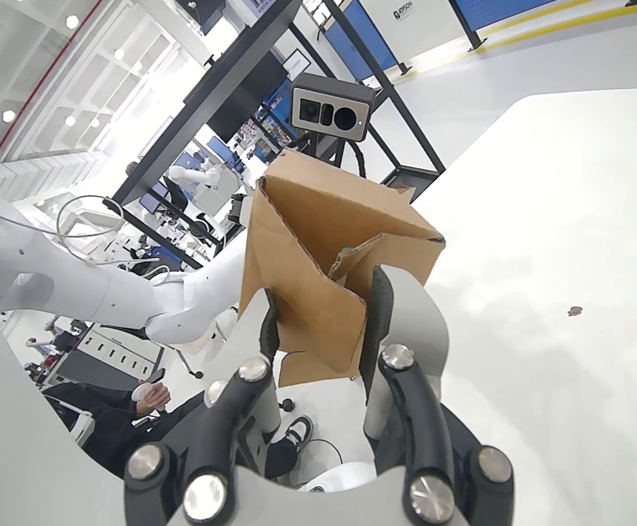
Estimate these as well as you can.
Guess how far the carton at (329, 226) is from the lens. -> Around 13 cm.
What's the spatial distance between the small brown scrap at (573, 311) and the carton at (329, 226)? -> Around 32 cm.
How far does the surface at (554, 314) lie from the point of view of this shot? -> Around 32 cm.
For this image, determine the depth of the table at (600, 197). -> Around 36 cm.
I'm trying to tell which is farther from the camera, the small brown scrap at (573, 311) or the surface at (600, 13). -> The surface at (600, 13).
Report the point-to-point distance between the surface at (600, 13) and the table at (600, 197). -> Around 223 cm.
Relative to the camera, is the surface at (26, 456) nearer than the surface at (481, 347)? (Y/N) -> Y.
Say the depth of the surface at (594, 451). -> Around 22 cm.
